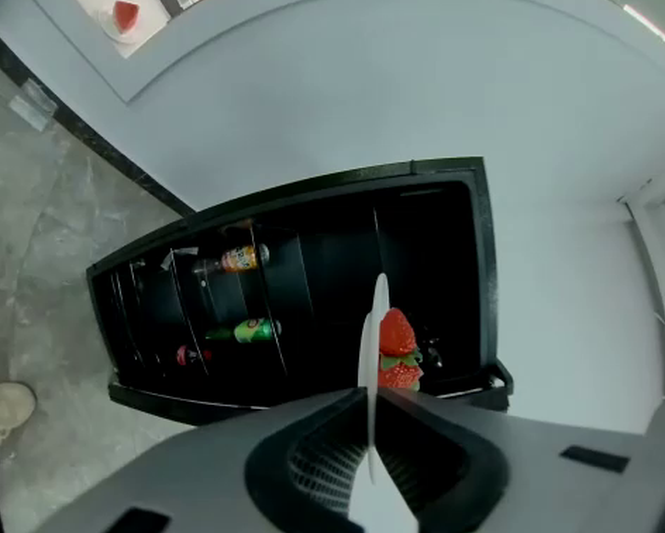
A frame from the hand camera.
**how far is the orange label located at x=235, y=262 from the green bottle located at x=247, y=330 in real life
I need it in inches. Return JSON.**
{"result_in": 7.0}

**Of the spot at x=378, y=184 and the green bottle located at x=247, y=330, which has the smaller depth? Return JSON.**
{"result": "spot at x=378, y=184"}

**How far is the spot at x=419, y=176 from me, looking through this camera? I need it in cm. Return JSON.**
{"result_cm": 27.6}

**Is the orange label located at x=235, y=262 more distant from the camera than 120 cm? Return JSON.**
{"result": false}

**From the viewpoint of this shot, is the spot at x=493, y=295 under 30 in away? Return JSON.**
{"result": true}

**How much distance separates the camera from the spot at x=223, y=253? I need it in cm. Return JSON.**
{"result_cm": 56.0}

